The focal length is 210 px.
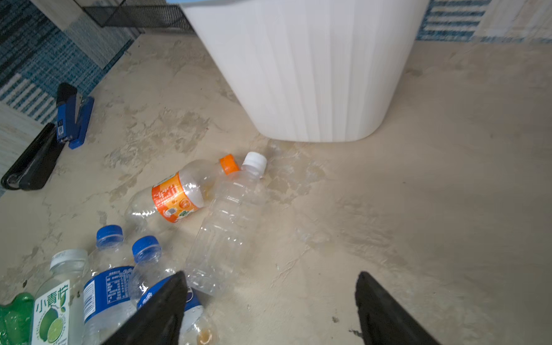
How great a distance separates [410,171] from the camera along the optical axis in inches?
10.43

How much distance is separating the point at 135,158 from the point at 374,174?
0.41m

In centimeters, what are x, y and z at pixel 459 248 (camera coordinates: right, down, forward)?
(18.9, 7.3, 22.2)

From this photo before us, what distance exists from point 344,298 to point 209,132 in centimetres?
31.2

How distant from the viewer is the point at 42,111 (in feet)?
1.72

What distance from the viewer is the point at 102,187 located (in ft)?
1.26

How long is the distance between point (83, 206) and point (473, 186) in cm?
59.1

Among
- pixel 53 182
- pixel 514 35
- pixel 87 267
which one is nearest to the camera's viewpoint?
pixel 87 267

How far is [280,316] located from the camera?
235 millimetres

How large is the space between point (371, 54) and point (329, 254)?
19.6 centimetres

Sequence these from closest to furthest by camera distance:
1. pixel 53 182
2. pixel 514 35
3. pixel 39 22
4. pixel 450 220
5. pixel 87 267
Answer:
pixel 450 220, pixel 87 267, pixel 514 35, pixel 53 182, pixel 39 22

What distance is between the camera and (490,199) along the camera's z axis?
0.23m

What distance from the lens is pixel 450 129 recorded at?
27.5 centimetres

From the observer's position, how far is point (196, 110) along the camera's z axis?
410 millimetres

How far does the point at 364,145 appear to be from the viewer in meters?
0.29

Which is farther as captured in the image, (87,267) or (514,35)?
(514,35)

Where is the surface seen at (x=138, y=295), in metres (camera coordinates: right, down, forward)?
(-0.164, 0.137, 0.249)

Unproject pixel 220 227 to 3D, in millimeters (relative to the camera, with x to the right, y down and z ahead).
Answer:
(-70, 64, 262)

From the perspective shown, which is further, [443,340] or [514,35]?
[514,35]

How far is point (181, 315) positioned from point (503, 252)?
11.49 inches

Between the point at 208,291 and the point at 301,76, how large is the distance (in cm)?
24.5

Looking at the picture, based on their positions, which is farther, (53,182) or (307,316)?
(53,182)

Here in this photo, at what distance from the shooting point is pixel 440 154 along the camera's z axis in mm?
265
